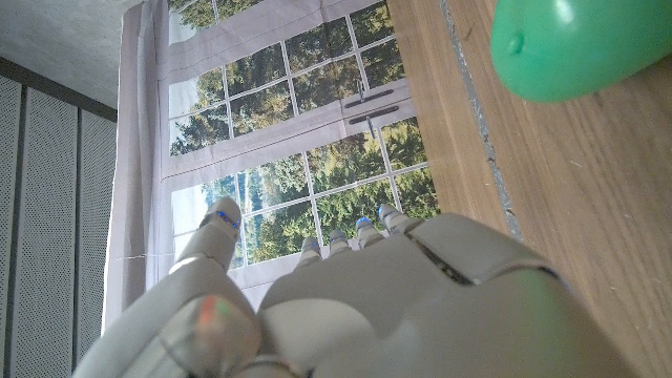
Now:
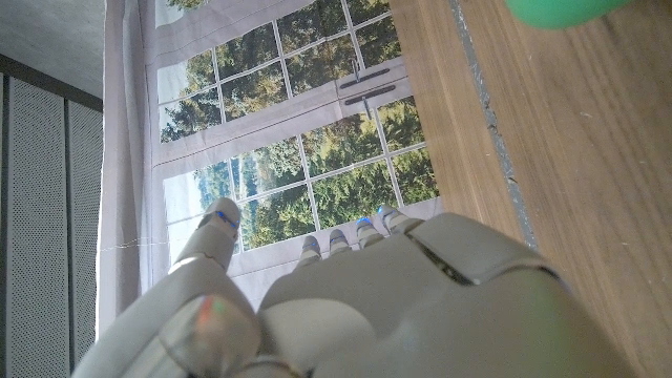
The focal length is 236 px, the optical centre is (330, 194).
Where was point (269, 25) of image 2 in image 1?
[277, 45]
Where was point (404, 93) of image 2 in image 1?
[407, 114]
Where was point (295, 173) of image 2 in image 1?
[300, 189]
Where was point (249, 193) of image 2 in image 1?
[254, 208]
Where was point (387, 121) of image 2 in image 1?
[391, 140]
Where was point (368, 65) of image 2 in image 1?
[372, 86]
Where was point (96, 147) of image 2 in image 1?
[106, 155]
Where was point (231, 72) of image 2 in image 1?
[240, 90]
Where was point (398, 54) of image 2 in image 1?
[402, 75]
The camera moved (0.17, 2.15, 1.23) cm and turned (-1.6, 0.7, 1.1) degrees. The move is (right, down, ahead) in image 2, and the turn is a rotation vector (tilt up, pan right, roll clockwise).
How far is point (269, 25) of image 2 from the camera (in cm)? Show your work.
In image 1: (277, 45)
Lens distortion: small, but non-square pixels can throw off triangulation
Depth by eye ~ 66.0 cm
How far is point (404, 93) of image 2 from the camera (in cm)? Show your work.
In image 1: (407, 114)
Lens distortion: small, but non-square pixels can throw off triangulation
Depth by eye ~ 55.7 cm
